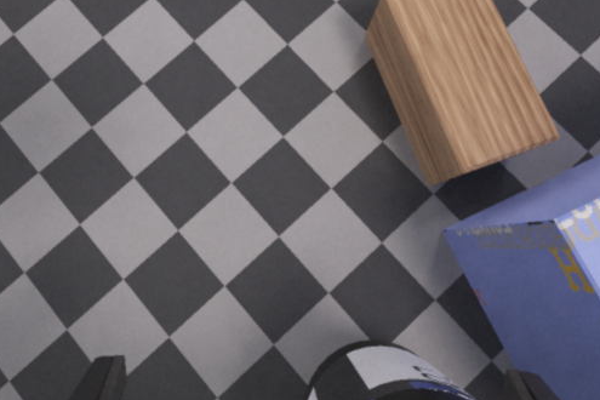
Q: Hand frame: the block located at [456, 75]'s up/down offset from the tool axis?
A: 37 mm up
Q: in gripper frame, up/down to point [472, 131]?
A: 20 mm up
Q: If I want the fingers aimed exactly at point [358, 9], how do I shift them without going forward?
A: 30 mm to the right; 50 mm up
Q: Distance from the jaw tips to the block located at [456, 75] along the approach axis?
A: 100 mm
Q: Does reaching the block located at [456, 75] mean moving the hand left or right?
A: Right
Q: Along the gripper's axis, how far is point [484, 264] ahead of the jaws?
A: 78 mm
